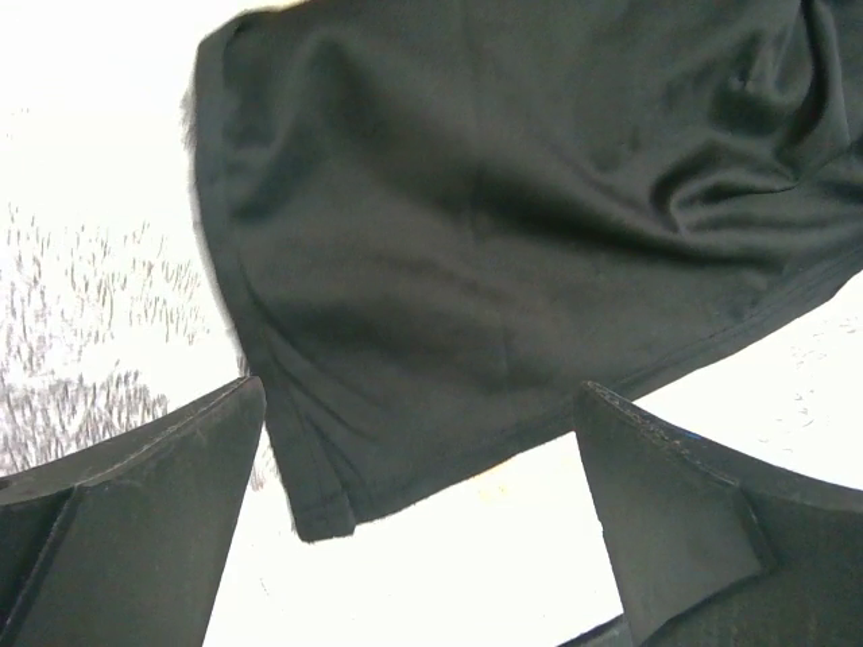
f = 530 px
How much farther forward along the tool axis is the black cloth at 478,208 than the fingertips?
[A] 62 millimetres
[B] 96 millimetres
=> B
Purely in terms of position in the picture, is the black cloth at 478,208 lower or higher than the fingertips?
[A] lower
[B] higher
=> B
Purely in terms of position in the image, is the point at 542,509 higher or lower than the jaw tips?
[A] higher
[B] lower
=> B
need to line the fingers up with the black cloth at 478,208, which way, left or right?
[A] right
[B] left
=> A
